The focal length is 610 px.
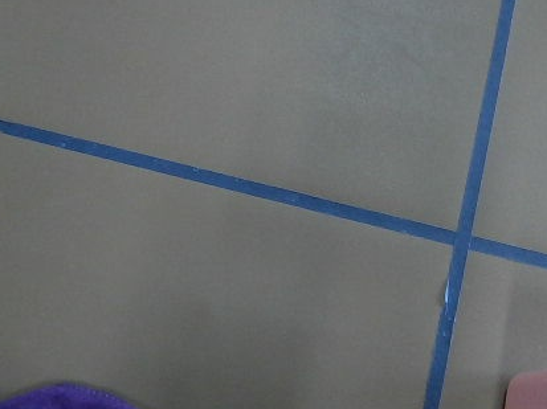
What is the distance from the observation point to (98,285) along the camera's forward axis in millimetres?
421

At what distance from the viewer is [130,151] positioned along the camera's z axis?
0.441 meters

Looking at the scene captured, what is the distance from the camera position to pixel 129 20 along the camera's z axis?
1.521ft

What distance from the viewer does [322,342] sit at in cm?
40.5

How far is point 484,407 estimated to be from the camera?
1.284 feet

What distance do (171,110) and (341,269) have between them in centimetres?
16.7

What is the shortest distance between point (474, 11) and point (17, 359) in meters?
0.407

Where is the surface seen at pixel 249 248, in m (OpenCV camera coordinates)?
(-0.016, 0.030, 0.422)

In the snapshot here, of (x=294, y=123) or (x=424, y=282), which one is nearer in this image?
(x=424, y=282)

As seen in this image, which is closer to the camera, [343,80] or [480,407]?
[480,407]

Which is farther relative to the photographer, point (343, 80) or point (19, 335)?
point (343, 80)

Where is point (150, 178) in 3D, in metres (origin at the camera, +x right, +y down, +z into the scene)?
(-0.087, -0.019, 0.436)

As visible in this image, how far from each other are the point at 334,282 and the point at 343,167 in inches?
3.21

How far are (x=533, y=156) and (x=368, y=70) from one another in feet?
0.435

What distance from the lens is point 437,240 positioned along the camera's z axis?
16.41 inches

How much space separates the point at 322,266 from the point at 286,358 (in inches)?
2.53

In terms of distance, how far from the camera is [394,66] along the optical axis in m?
0.446

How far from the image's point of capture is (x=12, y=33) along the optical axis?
1.527ft

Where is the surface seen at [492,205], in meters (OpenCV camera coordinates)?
(0.152, 0.001, 0.420)

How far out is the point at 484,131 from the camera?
1.419 feet

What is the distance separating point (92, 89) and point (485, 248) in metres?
0.303
